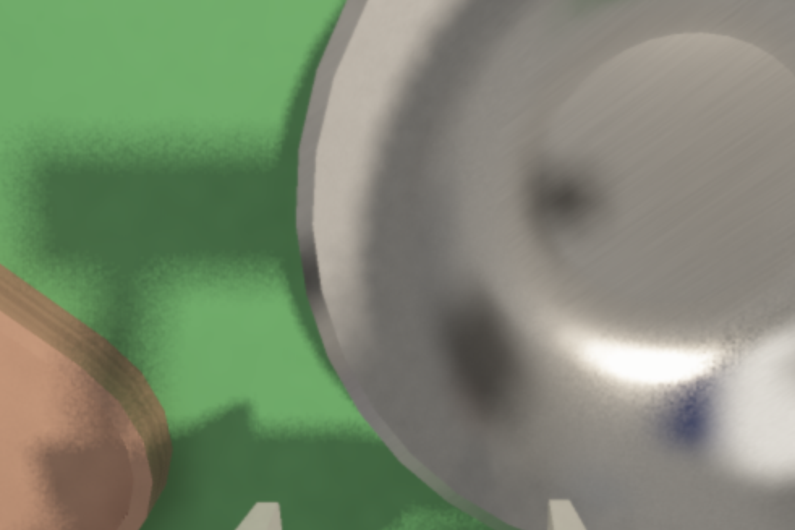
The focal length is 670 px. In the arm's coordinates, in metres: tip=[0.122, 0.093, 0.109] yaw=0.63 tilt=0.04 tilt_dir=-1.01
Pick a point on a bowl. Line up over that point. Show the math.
Bowl: at (669, 185)
Where the gripper would land: (425, 411)
Error right in the picture ≈ 0.056 m
Error up in the picture ≈ 0.042 m
Picture right, in the arm's axes = (cos(yaw), sin(yaw)) = (cos(0.63), sin(0.63)) = (0.808, 0.589)
Picture up, in the arm's axes = (-sin(yaw), cos(yaw)) = (-0.589, 0.808)
Move = error right × picture right + error up × picture up = 0.056 × (0.808, 0.589) + 0.042 × (-0.589, 0.808) = (0.021, 0.067) m
New position = tip + move = (0.122, 0.093) + (0.021, 0.067) = (0.143, 0.160) m
Distance to move = √(0.021² + 0.067²) = 0.070 m
Lined up before the move (within 0.02 m)? 0.070 ≥ 0.02, so no
